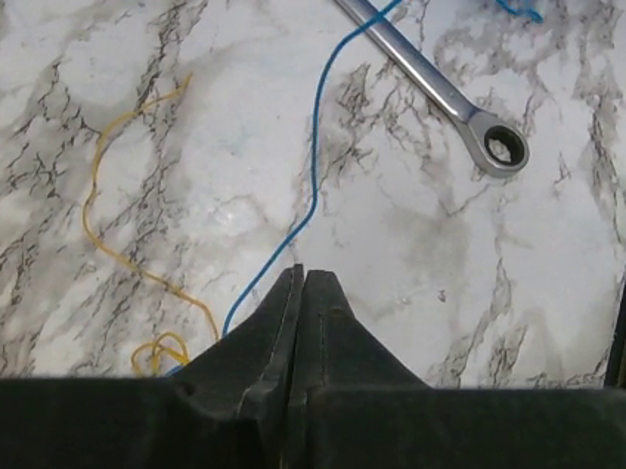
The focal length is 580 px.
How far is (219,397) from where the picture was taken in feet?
0.236

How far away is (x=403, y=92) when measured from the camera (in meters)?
0.365

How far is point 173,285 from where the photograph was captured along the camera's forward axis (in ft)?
0.946

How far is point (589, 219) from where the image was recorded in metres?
0.364

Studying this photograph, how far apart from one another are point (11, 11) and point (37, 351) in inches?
7.50

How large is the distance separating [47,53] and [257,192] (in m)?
0.137

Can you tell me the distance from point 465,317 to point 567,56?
0.741ft

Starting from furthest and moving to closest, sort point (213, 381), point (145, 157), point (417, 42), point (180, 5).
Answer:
point (417, 42)
point (180, 5)
point (145, 157)
point (213, 381)

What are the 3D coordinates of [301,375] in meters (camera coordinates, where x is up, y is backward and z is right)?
(-0.021, -0.086, -0.002)

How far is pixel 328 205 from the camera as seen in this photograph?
32.4 centimetres

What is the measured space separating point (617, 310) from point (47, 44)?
0.365 metres

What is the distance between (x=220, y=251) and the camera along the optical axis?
0.983 feet

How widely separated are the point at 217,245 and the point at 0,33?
0.548ft

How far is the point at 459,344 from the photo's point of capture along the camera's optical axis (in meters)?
0.313

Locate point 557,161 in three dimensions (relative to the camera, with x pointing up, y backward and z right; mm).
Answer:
(48, -375, 162)

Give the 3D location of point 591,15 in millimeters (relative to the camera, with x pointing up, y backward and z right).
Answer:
(172, -437, 219)

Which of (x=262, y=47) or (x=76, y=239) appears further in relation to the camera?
(x=262, y=47)

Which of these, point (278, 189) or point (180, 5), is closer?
point (278, 189)

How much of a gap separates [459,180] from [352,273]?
9.6cm

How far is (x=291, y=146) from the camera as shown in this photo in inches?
13.04

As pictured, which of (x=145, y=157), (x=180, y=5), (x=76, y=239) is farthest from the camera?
(x=180, y=5)

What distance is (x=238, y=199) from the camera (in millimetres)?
312

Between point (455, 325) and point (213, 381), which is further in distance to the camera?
point (455, 325)
